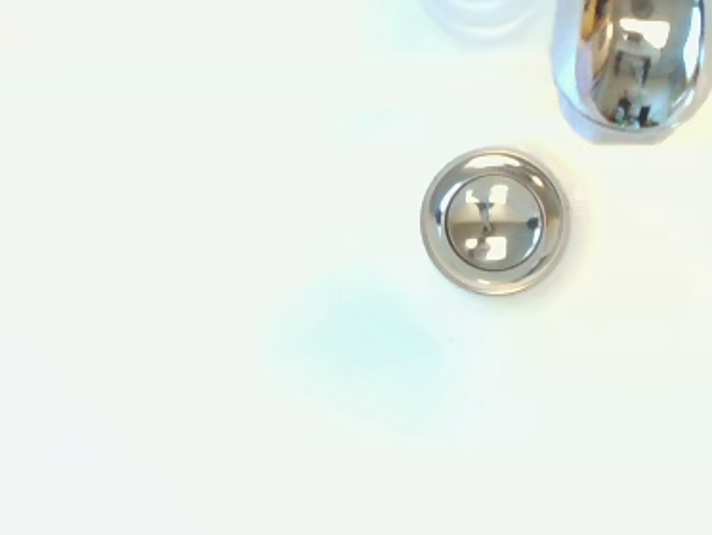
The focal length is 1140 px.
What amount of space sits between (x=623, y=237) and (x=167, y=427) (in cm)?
20.9

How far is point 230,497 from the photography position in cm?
48.0

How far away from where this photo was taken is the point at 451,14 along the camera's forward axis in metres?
0.506

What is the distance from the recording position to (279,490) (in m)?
0.479

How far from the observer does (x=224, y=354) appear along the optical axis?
0.489 metres

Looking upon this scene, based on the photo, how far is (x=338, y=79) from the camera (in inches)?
19.82

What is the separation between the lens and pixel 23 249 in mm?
498

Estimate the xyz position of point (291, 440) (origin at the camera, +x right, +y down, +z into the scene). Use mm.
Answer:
(-28, 73, 482)

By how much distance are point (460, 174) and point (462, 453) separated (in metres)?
0.118

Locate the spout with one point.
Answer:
(630, 33)

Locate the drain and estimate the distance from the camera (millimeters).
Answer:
(493,220), 483 millimeters

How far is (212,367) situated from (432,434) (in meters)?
0.098

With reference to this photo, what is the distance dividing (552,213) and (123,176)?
186 mm

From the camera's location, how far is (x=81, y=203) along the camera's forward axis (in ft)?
1.642

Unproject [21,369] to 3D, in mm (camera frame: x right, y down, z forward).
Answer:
(-145, 44, 491)

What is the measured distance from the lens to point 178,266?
19.48 inches
